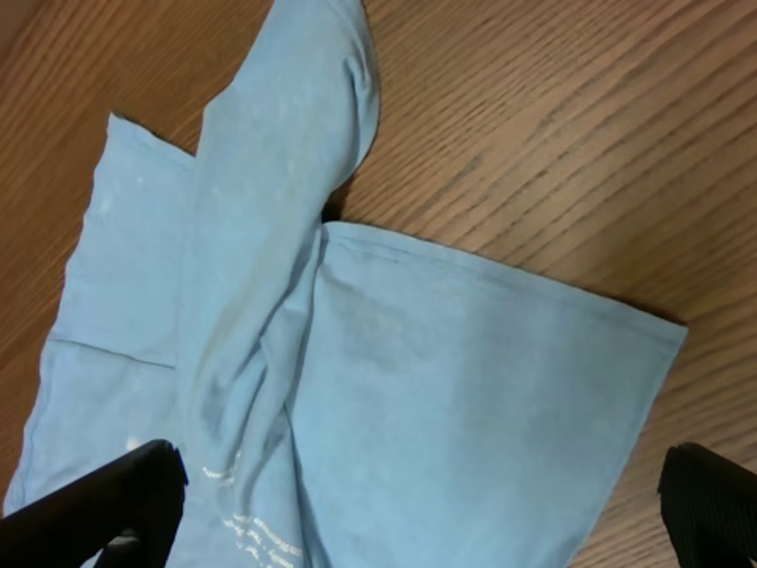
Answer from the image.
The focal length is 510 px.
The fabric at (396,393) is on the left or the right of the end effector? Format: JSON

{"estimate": "left"}

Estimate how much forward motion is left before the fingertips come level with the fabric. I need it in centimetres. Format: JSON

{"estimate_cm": 16.9}

